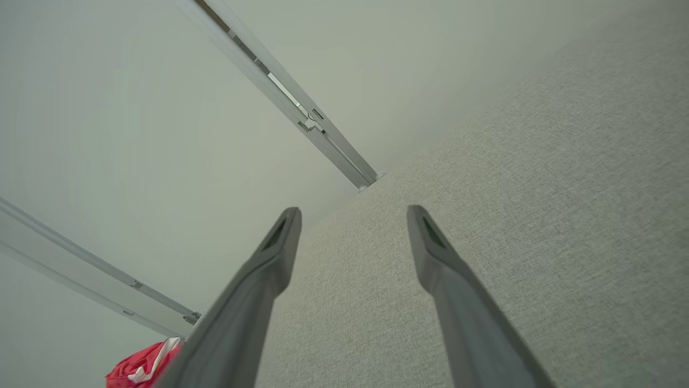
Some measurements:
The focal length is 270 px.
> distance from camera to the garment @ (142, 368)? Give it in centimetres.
45.0 centimetres.
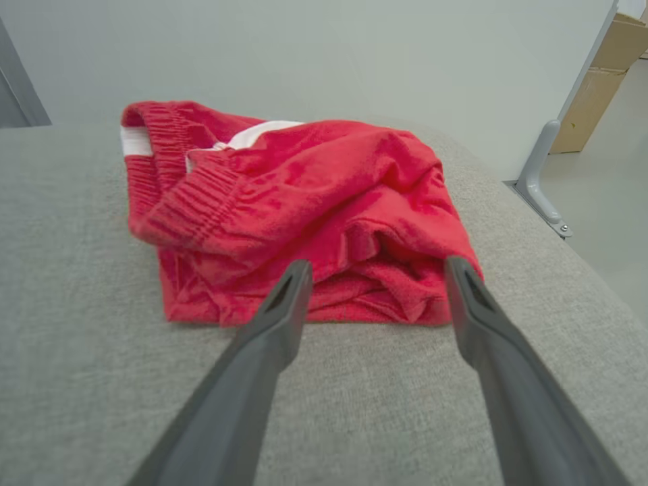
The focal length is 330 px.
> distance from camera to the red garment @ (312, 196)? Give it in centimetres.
12.4 centimetres.
